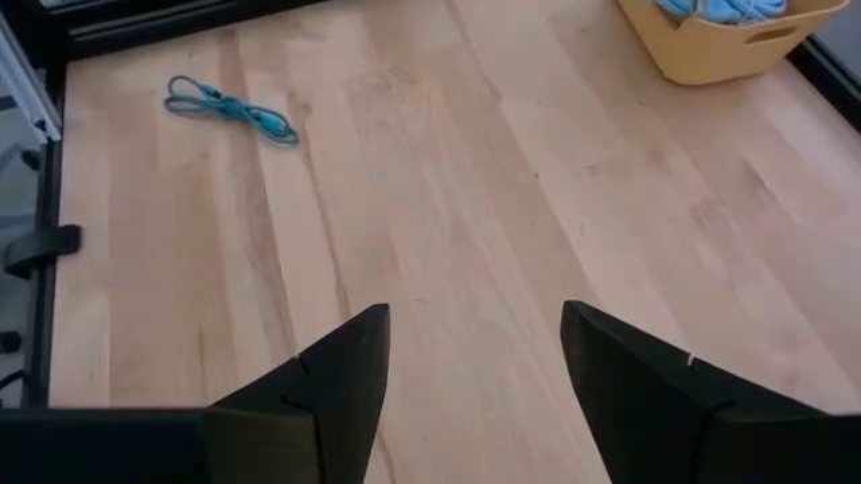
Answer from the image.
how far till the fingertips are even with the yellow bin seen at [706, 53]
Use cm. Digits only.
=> 32.9
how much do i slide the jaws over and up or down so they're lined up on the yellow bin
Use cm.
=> right: 23.5, up: 8.1
